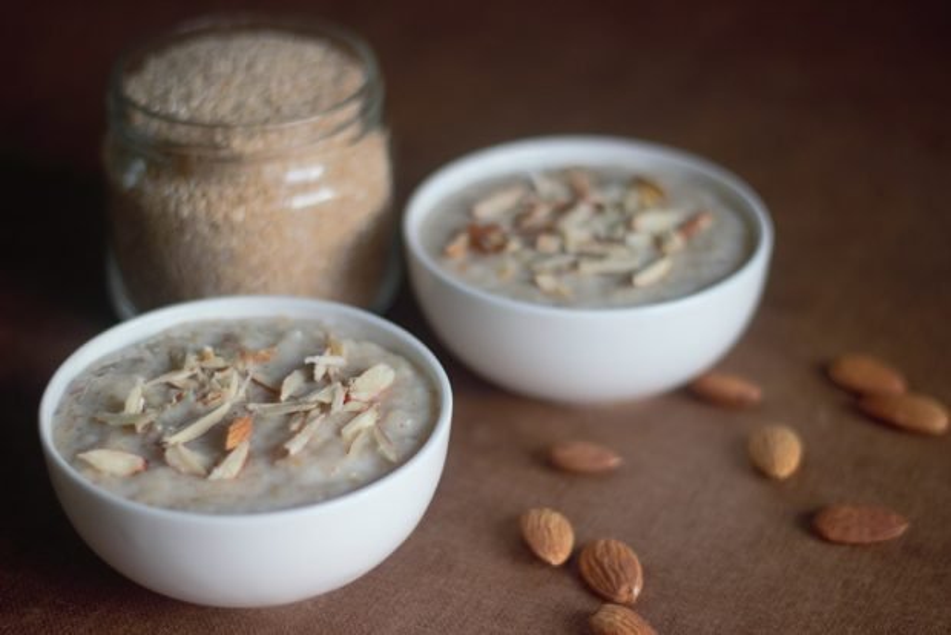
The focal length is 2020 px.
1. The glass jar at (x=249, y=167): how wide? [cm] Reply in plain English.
The real-world width of the glass jar at (x=249, y=167) is close to 8.5 cm.
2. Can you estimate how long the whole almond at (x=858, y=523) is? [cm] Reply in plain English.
Judging from the image, the whole almond at (x=858, y=523) is about 2.5 cm long.
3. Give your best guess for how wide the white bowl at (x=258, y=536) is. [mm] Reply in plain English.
The width of the white bowl at (x=258, y=536) is 92 mm.
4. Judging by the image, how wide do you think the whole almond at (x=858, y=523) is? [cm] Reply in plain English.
To grasp the whole almond at (x=858, y=523), the gripper must open about 1.0 cm.
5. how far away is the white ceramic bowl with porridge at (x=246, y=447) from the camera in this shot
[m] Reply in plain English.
From where the picture was taken, the white ceramic bowl with porridge at (x=246, y=447) is about 0.499 m away.
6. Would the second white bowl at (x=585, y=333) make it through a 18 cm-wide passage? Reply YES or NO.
YES
